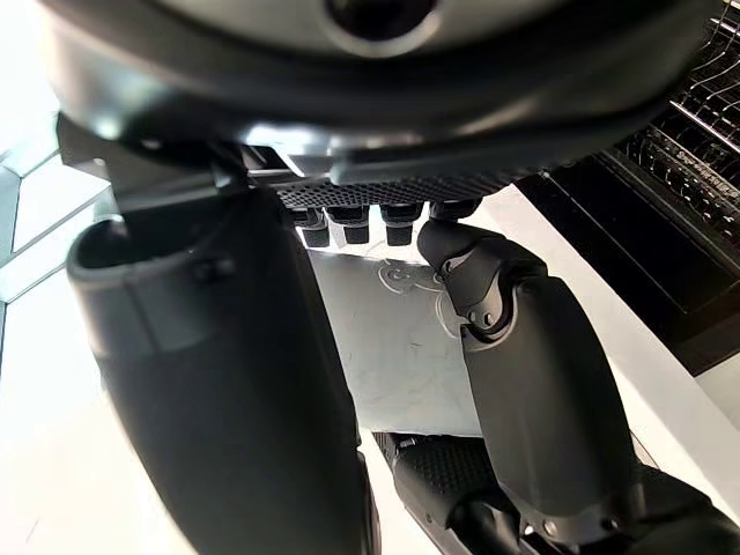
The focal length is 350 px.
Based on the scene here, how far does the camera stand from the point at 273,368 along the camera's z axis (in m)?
0.056

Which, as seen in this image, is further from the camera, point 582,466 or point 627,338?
point 627,338

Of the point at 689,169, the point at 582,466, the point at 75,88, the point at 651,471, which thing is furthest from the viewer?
the point at 689,169

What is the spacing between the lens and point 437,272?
4.61 inches

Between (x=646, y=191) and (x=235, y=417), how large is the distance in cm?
47.1

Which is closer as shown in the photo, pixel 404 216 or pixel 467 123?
pixel 467 123

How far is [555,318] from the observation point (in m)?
0.086

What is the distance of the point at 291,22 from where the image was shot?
0.123 feet

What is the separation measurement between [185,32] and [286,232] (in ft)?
0.099

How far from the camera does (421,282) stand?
121 mm

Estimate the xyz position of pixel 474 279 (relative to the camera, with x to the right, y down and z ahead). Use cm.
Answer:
(2.7, -0.1, 9.9)

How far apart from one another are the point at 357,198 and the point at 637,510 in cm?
10.7

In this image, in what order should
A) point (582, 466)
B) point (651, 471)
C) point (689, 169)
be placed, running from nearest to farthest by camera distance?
point (582, 466) < point (651, 471) < point (689, 169)

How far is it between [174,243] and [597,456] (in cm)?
9.8

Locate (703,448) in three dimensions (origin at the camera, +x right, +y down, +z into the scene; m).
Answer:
(0.230, 0.115, 0.244)

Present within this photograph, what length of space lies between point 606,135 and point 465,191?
0.104ft

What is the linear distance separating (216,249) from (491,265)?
72 mm

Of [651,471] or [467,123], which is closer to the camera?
[467,123]

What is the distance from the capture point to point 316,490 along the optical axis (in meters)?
0.062

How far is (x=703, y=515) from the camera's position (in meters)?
0.092

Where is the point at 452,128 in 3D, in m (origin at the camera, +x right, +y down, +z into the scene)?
(0.010, -0.021, 0.048)

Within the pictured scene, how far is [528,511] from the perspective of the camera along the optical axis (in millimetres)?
89

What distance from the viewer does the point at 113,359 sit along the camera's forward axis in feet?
0.160
